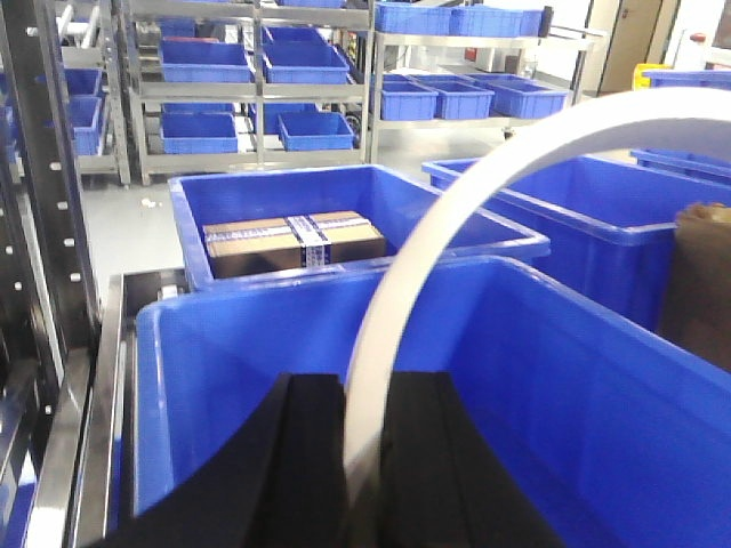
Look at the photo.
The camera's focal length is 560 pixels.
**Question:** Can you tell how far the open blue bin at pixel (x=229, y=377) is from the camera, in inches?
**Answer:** 17.6 in

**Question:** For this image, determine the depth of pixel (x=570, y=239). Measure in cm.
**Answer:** 66.0 cm

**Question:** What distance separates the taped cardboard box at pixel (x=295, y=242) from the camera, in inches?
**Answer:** 31.4 in

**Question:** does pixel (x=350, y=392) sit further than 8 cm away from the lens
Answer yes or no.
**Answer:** Yes

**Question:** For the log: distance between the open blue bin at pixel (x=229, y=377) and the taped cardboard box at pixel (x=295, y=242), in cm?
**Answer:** 36.8 cm

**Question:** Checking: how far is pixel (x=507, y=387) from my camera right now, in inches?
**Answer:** 20.2 in

